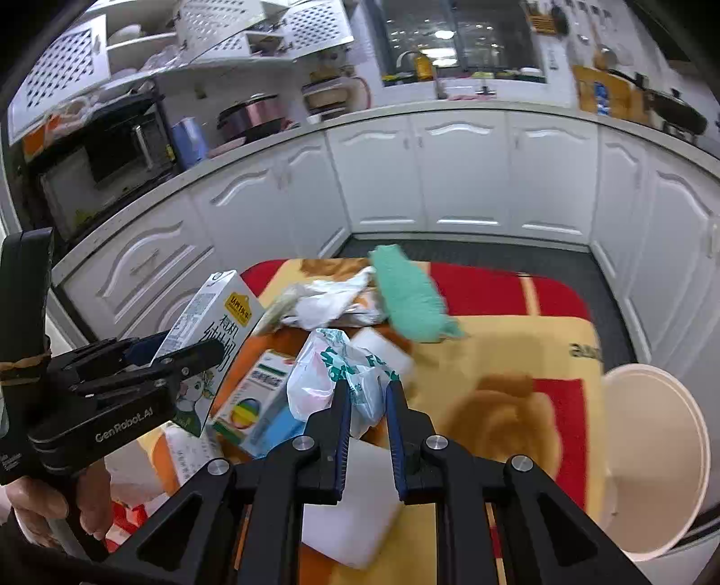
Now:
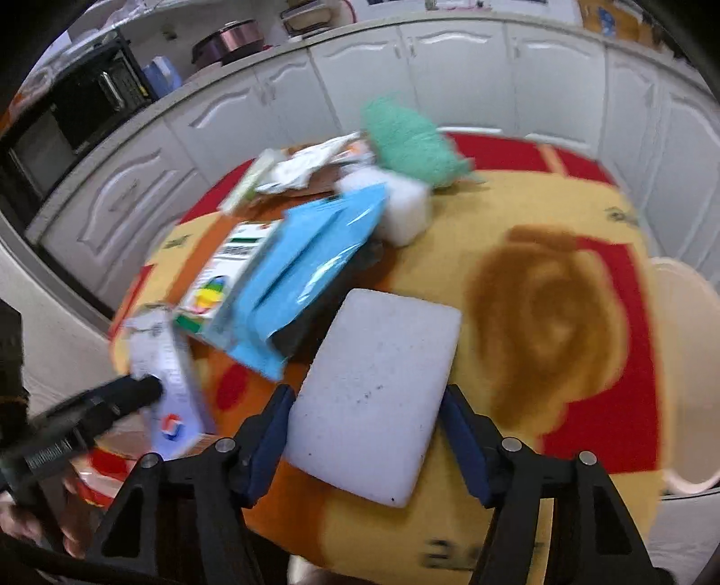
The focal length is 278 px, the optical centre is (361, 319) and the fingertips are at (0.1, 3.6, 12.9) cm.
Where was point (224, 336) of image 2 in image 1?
[256, 448]
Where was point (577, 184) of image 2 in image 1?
[546, 323]
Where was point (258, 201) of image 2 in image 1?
[282, 328]
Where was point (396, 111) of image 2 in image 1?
[400, 266]
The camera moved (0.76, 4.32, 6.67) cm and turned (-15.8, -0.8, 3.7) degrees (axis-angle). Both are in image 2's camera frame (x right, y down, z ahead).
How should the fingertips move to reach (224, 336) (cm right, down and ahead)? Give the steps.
Same point in image 1: (256, 448)
Lens distortion: significant, but it mostly cancels in the depth
Without the rotation = (256, 448) rotated by (15.8, 0.8, -3.7) degrees = (274, 369)
Shift in x = 274 − 224 = 50 px
Pixels from centre = 274 − 361 = -87 px
Depth = (focal length × move right − pixels from centre × move ahead) ÷ shift = (278 × 0.76 − (-87) × 6.67) ÷ 50 = (211.28 − (-580.29)) ÷ 50 = 791.57 ÷ 50 = 15.8 cm
Right of the camera ≈ -8.6 cm
Down from the camera ≈ 1.1 cm
Offset = (right, down, depth) − fingertips = (-8.6, 1.1, 15.8) − (0.1, 3.6, 12.9) = (-8.7, -2.5, 2.9) cm
Between the fingers? no
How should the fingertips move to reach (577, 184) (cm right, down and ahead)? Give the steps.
Same point in image 1: (546, 323)
Lens distortion: too large to triangulate
Depth by eye ≈ 16.7 cm
Right of the camera ≈ 18.9 cm
Down from the camera ≈ -11.8 cm
Offset = (right, down, depth) − fingertips = (18.9, -11.8, 16.7) − (0.1, 3.6, 12.9) = (18.8, -15.4, 3.8) cm
Between the fingers? no
